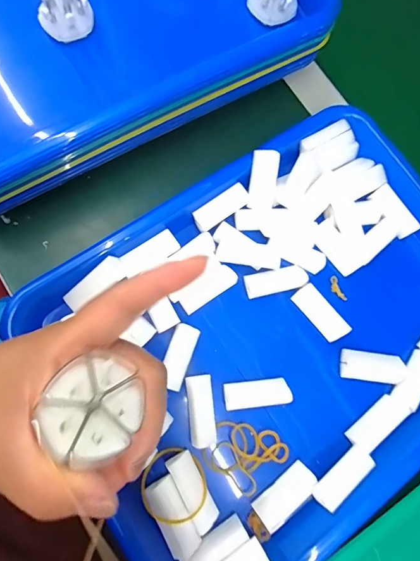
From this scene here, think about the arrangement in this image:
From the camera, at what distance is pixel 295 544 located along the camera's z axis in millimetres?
251

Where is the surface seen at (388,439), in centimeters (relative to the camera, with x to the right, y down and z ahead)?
(12.5, 11.1, 27.4)

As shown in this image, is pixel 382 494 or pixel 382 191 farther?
pixel 382 191

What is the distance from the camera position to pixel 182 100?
260mm

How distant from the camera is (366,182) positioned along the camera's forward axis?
1.027 ft

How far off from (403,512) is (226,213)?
0.775 feet

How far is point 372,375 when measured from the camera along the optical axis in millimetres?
294

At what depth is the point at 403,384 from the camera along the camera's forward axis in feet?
0.961

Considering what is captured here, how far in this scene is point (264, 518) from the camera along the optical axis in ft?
0.851

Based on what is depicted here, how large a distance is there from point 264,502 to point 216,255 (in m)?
0.175

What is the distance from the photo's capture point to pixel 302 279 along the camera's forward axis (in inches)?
11.75

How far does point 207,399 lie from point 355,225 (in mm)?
183

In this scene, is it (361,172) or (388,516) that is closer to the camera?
(388,516)

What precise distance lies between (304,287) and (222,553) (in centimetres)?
18.5

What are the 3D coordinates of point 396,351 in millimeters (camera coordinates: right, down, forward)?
(144, 54, 298)

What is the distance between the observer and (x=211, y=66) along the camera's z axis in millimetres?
251

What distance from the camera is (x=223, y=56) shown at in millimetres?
253

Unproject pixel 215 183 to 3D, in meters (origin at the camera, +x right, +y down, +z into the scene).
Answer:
(0.004, -0.074, 0.279)

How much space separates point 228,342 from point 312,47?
9.61 inches

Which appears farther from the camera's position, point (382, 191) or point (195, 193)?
point (382, 191)
